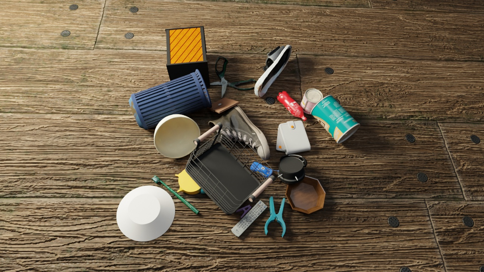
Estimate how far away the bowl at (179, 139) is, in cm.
113.4
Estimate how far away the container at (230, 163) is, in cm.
104.8
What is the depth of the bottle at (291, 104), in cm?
126.9
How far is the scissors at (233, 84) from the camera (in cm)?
133.4
